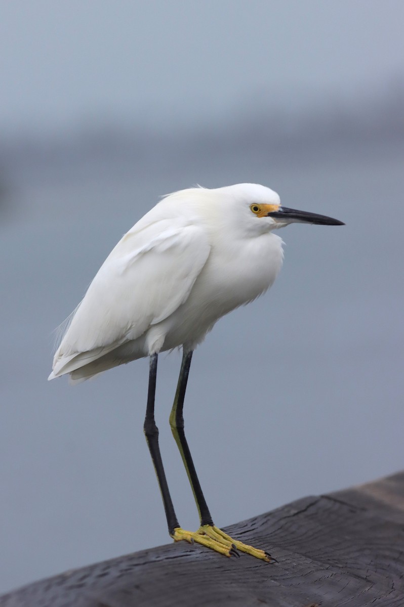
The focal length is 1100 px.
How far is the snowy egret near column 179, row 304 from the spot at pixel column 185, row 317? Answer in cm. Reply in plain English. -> Measured point to point, the snowy egret near column 179, row 304 and the spot at pixel column 185, row 317 are 3.0 centimeters apart.
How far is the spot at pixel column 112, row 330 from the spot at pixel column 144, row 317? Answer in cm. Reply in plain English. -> Measured point to point, the spot at pixel column 112, row 330 and the spot at pixel column 144, row 317 are 4.0 centimeters apart.
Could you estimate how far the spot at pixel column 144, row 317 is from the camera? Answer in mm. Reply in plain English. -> From the viewpoint of this photo, the spot at pixel column 144, row 317 is 1127 millimeters away.
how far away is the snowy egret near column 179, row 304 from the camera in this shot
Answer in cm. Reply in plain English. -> From where the picture was taken, the snowy egret near column 179, row 304 is about 111.8 centimeters away.
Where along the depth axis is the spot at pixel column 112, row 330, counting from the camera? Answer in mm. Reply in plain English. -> The spot at pixel column 112, row 330 is at a depth of 1144 millimeters.
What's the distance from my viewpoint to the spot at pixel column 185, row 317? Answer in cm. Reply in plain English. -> In camera coordinates, the spot at pixel column 185, row 317 has a depth of 114.5 centimeters.
